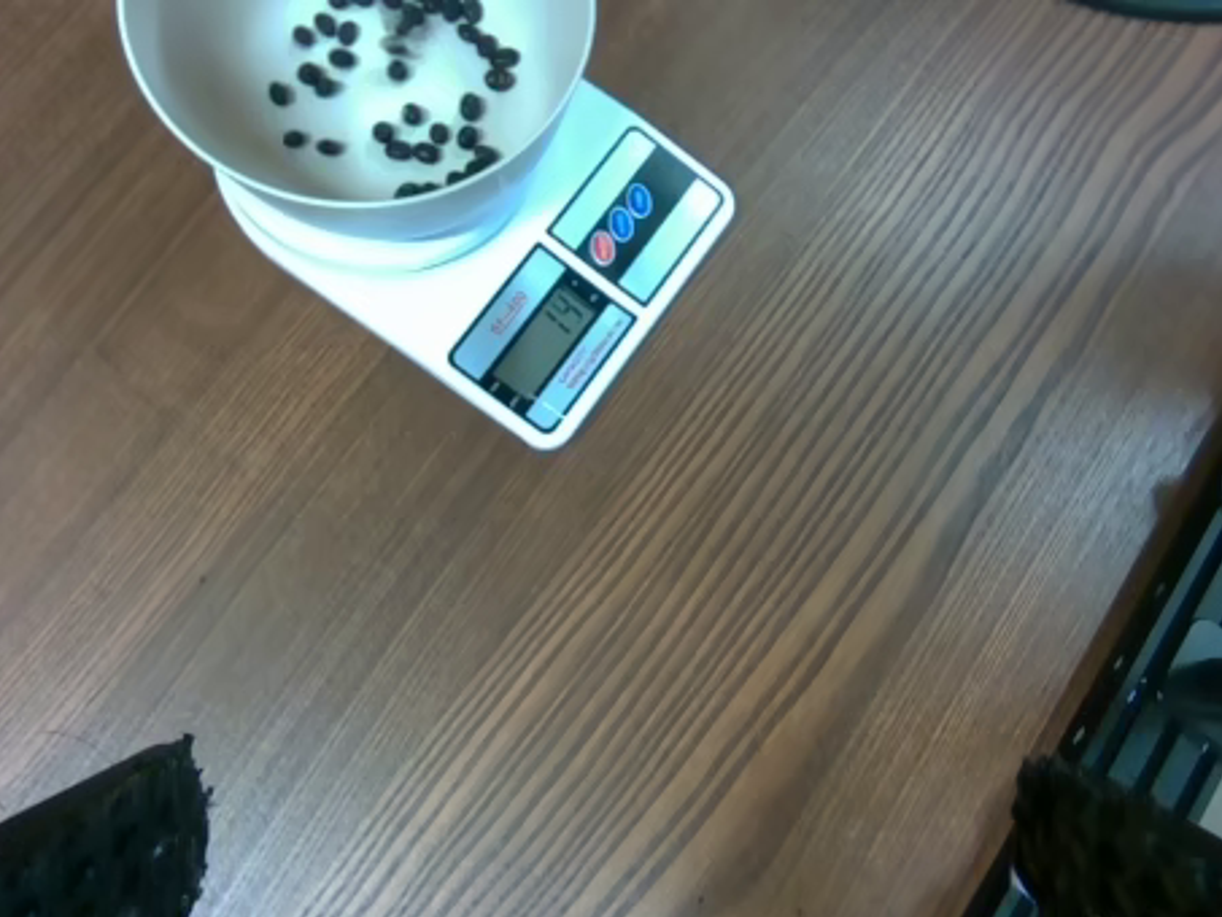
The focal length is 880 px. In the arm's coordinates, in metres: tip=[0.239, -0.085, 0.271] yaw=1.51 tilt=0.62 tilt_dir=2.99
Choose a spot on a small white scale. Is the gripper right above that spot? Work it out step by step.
Small white scale: pixel (524, 319)
Where the gripper would land: (585, 676)
Error right in the picture: about -0.029 m
Error up in the picture: about 0.152 m
Picture right, in the arm's axes = (cos(yaw), sin(yaw)) = (cos(1.51), sin(1.51)) = (0.061, 0.998)
Picture up, in the arm's axes = (-sin(yaw), cos(yaw)) = (-0.998, 0.061)
Move = error right * picture right + error up * picture up = -0.029 * (0.061, 0.998) + 0.152 * (-0.998, 0.061) = (-0.153, -0.020) m
Target = tip + move = (0.239, -0.085) + (-0.153, -0.020) = (0.086, -0.105) m
Length of the move = sqrt((-0.153)^2 + (-0.020)^2) = 0.154 m
Lined up (within 0.02 m)? 0.154 >= 0.02, so no
